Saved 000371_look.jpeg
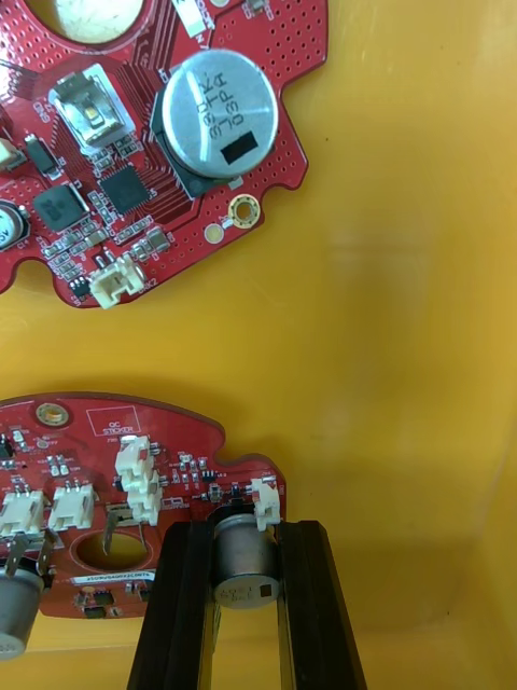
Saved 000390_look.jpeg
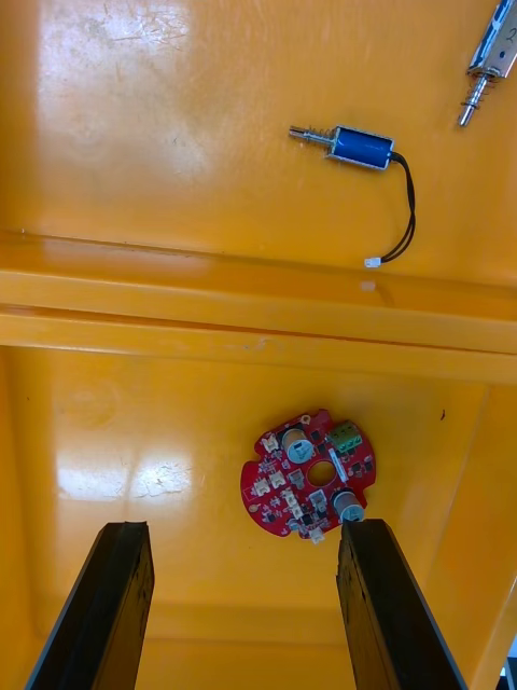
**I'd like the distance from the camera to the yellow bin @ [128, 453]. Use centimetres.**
27.5 centimetres.

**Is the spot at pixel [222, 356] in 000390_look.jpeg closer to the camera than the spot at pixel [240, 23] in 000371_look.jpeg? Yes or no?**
No.

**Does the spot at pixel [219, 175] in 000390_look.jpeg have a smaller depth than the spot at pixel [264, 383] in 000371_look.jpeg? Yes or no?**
No.

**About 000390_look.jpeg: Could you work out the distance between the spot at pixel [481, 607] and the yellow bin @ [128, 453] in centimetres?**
24.3 centimetres.

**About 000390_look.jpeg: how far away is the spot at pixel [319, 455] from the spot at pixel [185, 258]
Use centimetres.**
14.9 centimetres.

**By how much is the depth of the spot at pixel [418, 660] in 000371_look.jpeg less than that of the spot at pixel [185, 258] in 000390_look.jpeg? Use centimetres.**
9.1 centimetres.

